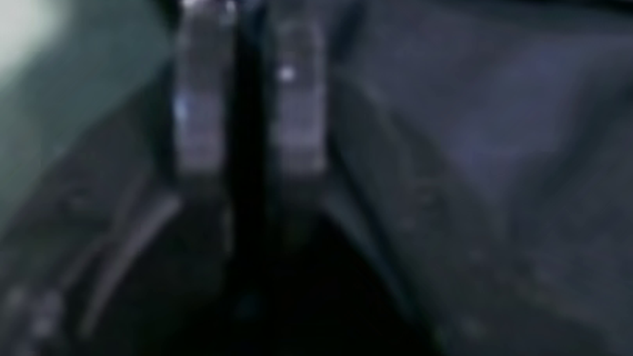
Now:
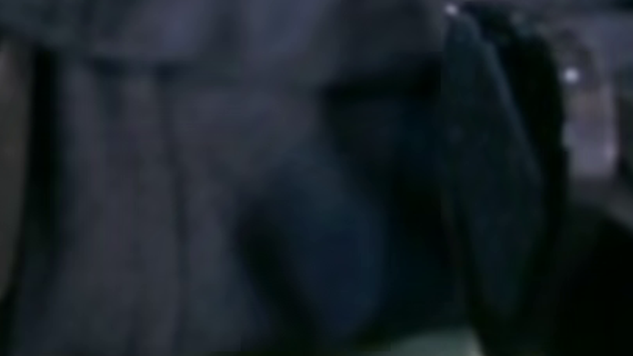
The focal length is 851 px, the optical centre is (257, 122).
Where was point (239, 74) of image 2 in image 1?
out of view
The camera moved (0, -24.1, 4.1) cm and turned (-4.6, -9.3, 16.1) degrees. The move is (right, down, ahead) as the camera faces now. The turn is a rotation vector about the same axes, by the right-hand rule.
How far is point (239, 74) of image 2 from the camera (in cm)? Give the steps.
Same point in image 1: out of view, so can't triangulate
Depth: about 11.0 cm
